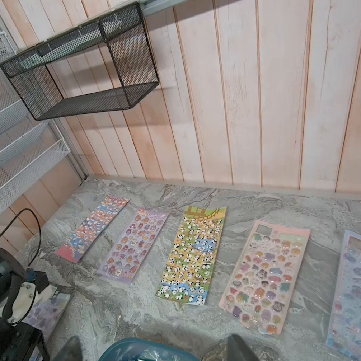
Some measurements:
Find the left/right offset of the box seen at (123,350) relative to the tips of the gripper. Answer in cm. left by 4.9cm
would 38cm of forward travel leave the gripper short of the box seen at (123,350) no
